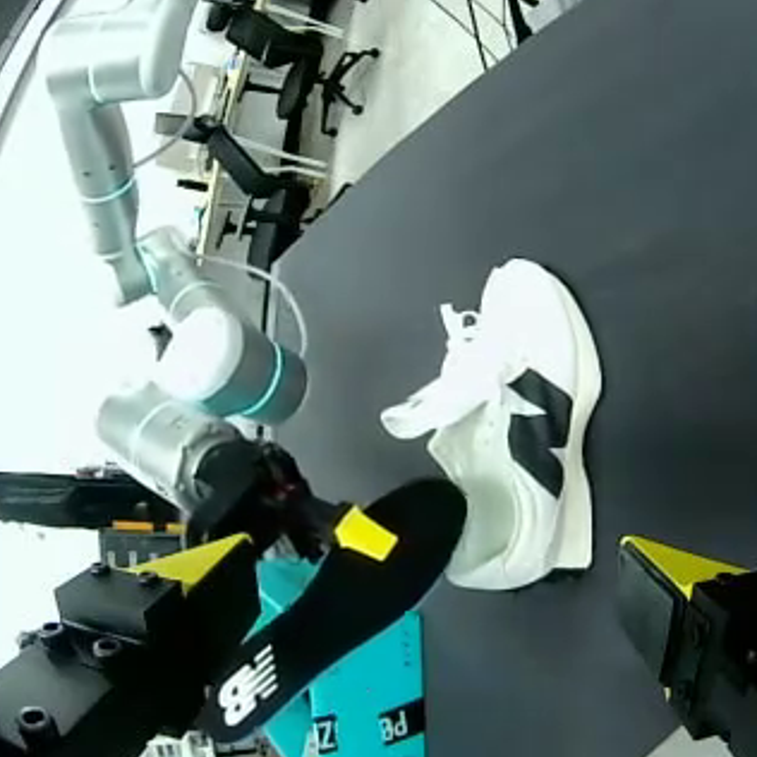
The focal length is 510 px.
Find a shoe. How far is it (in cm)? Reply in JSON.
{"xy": [509, 401], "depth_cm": 39.2}
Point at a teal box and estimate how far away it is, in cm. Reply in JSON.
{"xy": [350, 736], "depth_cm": 48.8}
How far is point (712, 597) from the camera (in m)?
0.060
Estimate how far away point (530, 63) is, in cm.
52.7
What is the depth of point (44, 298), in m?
2.542
